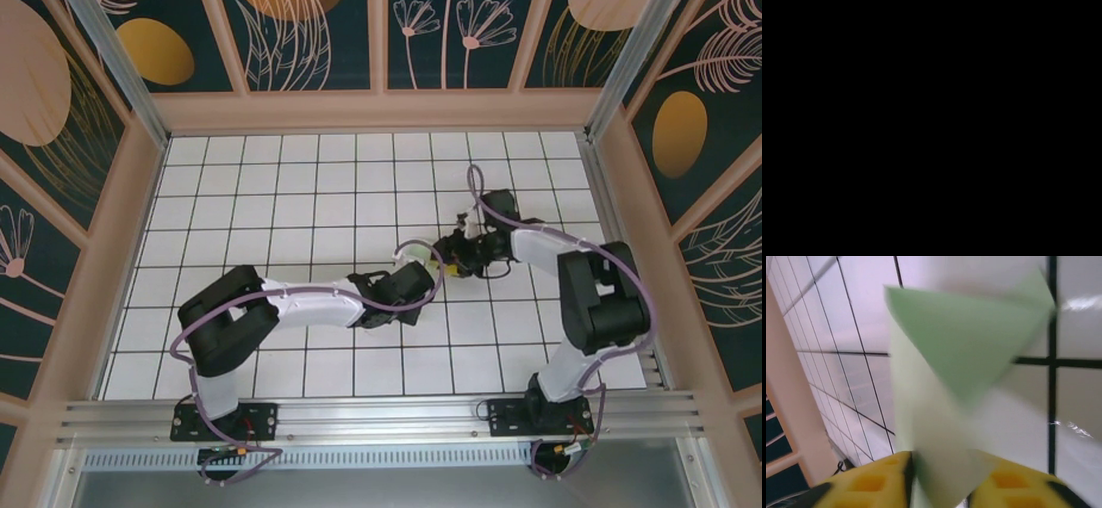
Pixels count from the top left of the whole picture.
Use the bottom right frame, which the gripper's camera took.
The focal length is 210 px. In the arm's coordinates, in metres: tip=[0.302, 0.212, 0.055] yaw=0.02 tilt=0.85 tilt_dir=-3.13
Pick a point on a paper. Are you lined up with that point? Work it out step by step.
Paper: at (976, 345)
Going straight down, the gripper lands at: (999, 417)
Offset right in the picture ≈ -0.012 m
Offset up in the picture ≈ 0.042 m
Picture right, in the arm's axes = (cos(yaw), sin(yaw)) = (cos(0.02), sin(0.02)) = (1.000, 0.020)
Picture up, in the arm's axes = (-sin(yaw), cos(yaw)) = (-0.020, 1.000)
Move = offset right × picture right + offset up × picture up = -0.012 × (1.000, 0.020) + 0.042 × (-0.020, 1.000) = (-0.013, 0.042) m
Target = tip + move = (0.302, 0.212) + (-0.013, 0.042) = (0.289, 0.254) m
Length of the move = √((-0.013)² + 0.042²) = 0.044 m
Lined up (within 0.02 m)? 0.044 ≥ 0.02, so no
